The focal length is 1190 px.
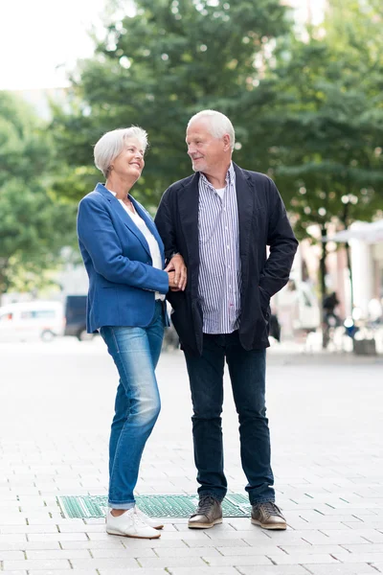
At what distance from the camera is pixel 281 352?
2716 centimetres

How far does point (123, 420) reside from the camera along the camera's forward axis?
561 cm

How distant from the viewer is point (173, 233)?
5820 mm

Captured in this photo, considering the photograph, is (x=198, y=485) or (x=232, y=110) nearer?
(x=198, y=485)

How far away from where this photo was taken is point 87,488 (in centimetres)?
684

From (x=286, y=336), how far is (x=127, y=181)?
2754 cm

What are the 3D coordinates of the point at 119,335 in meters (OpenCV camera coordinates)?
(-0.33, 0.22, 5.42)

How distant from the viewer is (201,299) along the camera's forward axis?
18.6 ft

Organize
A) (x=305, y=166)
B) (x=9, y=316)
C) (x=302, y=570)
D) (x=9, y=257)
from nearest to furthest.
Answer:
(x=302, y=570) → (x=305, y=166) → (x=9, y=316) → (x=9, y=257)

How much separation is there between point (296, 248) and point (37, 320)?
38617 millimetres

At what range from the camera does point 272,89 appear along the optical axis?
82.4 ft

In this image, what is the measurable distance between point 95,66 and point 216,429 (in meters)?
21.0

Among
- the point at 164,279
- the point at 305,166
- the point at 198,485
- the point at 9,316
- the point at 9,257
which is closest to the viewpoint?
the point at 164,279

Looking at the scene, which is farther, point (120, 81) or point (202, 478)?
point (120, 81)

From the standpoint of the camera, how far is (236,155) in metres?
26.0

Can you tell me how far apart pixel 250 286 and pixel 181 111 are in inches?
761

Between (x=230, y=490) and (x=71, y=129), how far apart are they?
20.4 metres

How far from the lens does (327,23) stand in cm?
2961

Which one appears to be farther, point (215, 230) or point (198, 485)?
point (198, 485)

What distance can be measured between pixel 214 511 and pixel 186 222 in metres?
1.38

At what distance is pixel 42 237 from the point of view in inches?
1998

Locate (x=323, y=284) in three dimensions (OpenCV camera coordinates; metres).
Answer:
(3.17, -0.08, 28.62)

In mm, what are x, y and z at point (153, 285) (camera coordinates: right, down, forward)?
(-172, -11, 5406)
